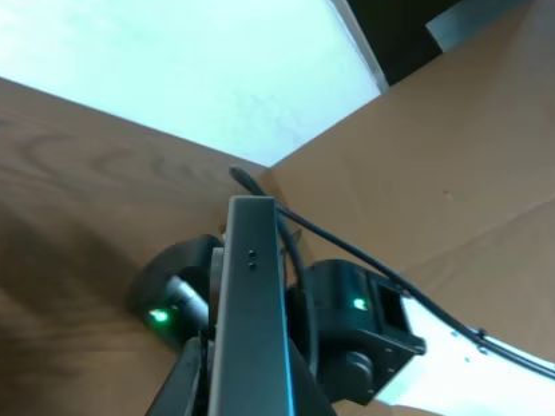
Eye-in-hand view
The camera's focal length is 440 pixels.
Is the spot at (86,36) more in the foreground than the spot at (484,14)?
yep

In this image, which is closer: the spot at (110,56) or the spot at (31,319)?
spot at (31,319)

How much farther from the camera is the spot at (284,55) than the spot at (202,11), in mm? Just the number.
188

Camera distance of the spot at (181,212), in mm? Just the number.
704

How far is the spot at (284,55) away from the spot at (86,36), in mm? Just the number.
352

Give the 3D distance separating the spot at (31,319) and the spot at (202,11). (in mm) Just the number.
428

